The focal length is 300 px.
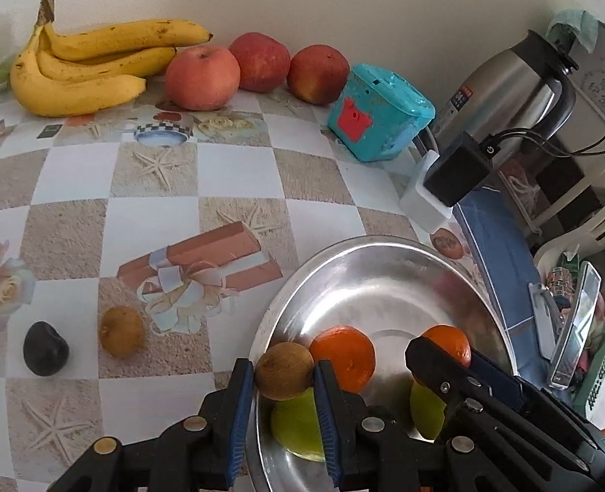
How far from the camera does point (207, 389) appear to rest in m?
0.14

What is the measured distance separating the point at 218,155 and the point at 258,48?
0.15 metres

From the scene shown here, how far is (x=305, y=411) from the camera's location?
125 millimetres

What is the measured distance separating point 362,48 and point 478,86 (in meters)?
0.17

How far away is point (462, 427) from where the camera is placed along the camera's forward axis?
71 millimetres

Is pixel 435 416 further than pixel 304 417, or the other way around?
pixel 435 416

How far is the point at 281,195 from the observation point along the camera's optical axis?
0.762 ft

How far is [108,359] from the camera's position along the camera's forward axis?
129mm

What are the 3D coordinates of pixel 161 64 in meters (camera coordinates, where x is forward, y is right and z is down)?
(0.245, -0.139, -0.195)

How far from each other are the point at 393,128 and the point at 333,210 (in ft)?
0.35

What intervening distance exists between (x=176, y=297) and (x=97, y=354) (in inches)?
2.28

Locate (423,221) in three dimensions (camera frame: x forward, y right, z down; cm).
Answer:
(28.4, 12.1, -2.7)

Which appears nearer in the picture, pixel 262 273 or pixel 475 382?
pixel 475 382

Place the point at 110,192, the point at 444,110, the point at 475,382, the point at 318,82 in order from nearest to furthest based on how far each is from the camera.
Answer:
the point at 475,382 < the point at 110,192 < the point at 318,82 < the point at 444,110

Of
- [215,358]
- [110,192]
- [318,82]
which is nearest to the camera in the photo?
[215,358]

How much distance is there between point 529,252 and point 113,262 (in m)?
0.55

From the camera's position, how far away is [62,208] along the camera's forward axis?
15.9 cm

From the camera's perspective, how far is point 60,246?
0.484 ft

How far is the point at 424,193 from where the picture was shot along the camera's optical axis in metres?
0.27

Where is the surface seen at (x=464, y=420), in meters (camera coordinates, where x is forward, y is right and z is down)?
(0.071, 0.052, 0.051)

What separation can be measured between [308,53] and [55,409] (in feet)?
1.29

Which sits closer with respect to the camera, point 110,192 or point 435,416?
point 435,416

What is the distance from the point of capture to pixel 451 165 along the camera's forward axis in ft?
0.80
